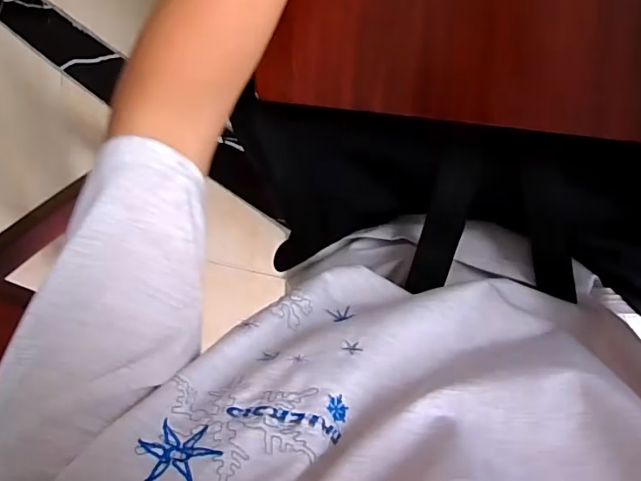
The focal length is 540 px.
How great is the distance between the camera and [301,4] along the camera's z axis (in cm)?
34.8

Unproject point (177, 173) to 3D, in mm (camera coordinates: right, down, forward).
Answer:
(-78, -34, 283)

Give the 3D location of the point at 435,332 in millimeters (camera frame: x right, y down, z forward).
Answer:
(72, 60, 333)

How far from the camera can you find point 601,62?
11.91 inches

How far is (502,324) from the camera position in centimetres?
36.1

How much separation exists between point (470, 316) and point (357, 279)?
0.093 m

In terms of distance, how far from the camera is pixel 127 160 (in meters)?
0.270

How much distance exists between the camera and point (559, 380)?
0.258 meters

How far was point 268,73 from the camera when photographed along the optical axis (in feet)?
1.217

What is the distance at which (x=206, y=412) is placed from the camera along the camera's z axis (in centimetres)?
25.2

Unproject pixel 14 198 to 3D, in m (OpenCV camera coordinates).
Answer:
(-0.740, -0.066, 1.138)

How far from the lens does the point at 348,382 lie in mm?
280

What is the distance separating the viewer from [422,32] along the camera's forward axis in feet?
1.080

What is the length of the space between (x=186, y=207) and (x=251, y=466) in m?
0.138
